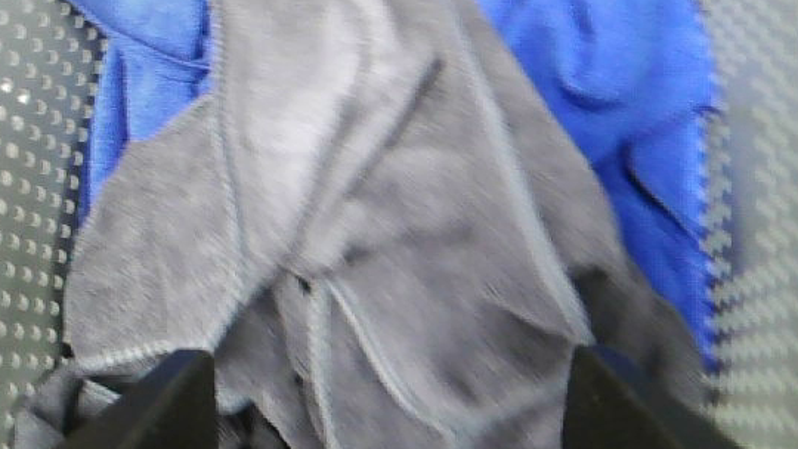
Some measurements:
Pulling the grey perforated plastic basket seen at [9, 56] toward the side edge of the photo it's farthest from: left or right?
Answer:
Right
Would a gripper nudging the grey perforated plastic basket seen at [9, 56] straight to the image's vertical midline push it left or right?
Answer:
Right
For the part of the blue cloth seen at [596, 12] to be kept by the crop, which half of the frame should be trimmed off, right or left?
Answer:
Left
